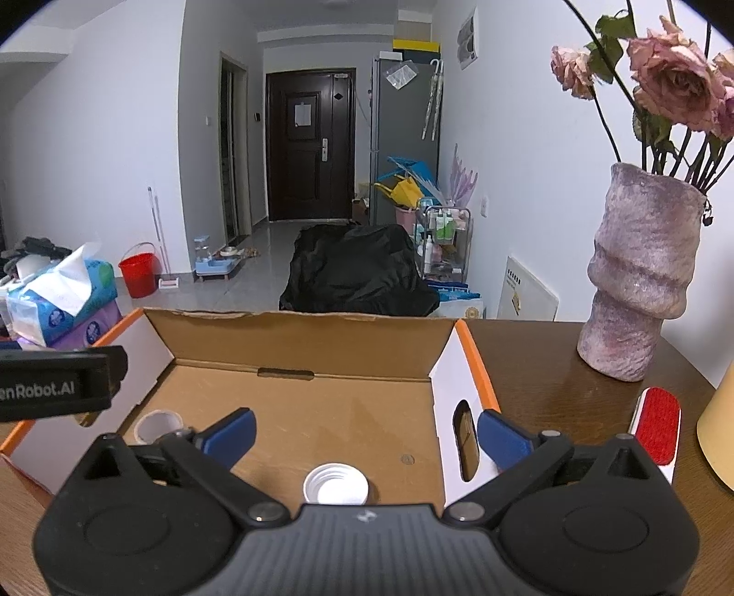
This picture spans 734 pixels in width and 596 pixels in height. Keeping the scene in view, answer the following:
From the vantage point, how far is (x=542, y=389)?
32.2 cm

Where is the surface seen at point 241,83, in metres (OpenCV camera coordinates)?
(-1.454, -2.825, 2.935)

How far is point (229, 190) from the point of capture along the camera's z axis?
3.21m

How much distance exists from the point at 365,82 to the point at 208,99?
215.3 centimetres

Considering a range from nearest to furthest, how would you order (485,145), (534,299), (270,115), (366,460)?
(366,460)
(534,299)
(485,145)
(270,115)

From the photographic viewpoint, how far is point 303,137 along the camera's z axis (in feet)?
12.78

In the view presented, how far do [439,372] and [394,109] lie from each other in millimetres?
2717

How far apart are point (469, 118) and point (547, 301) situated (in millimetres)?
1327

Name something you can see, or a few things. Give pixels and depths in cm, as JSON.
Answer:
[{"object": "pink vase", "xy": [637, 275], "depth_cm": 26.8}, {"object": "white lid", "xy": [336, 483], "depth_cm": 19.9}]

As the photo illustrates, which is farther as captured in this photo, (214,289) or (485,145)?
(214,289)

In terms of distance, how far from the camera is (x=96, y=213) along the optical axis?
2103mm

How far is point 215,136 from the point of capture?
2619 millimetres

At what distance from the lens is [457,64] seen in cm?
173.1

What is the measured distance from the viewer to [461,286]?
1802 mm

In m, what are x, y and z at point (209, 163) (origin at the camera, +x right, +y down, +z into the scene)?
(-1.446, -1.521, 2.603)

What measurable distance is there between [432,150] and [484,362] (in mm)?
2653

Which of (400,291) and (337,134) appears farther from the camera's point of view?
(337,134)

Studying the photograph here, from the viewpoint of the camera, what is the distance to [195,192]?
2428 mm
